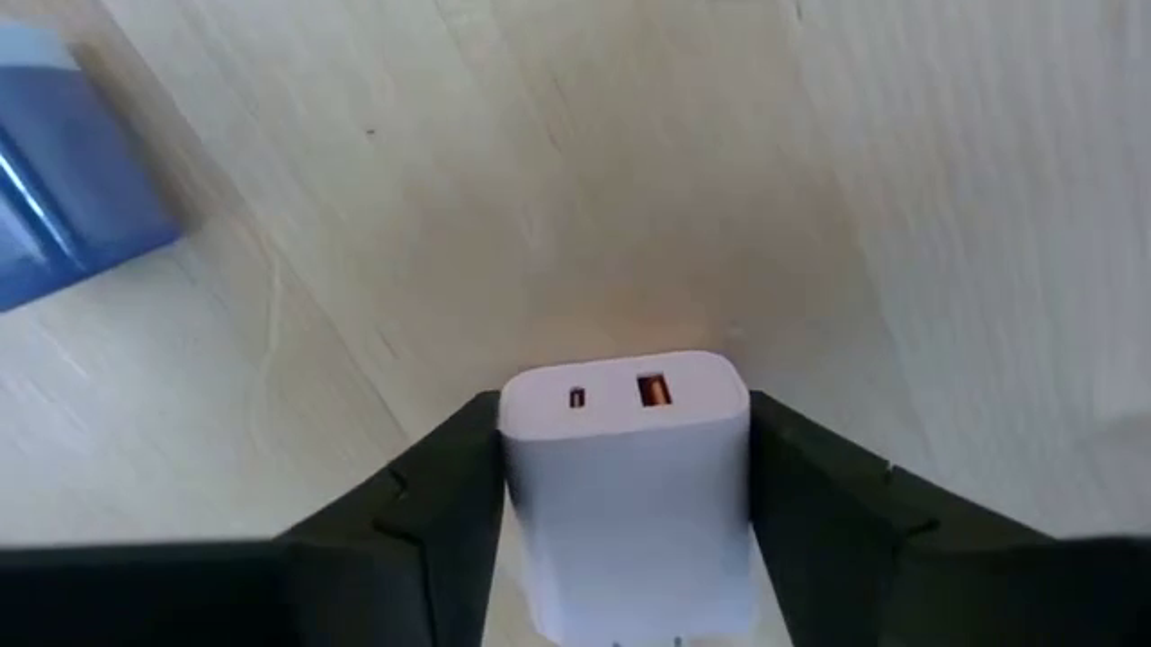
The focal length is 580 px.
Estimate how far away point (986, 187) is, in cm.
10.2
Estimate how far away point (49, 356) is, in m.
0.110
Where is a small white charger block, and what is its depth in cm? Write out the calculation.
Pixel: (624, 428)
Edge pixels: (516, 515), (746, 489)
Apparent size = √((746 - 516)² + (515 - 489)²) = 231 px
True size ≈ 3.6 cm
Depth = focal length · true size / apparent size = 580 · 3.6 / 231 = 9.0 cm
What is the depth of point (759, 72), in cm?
9.4
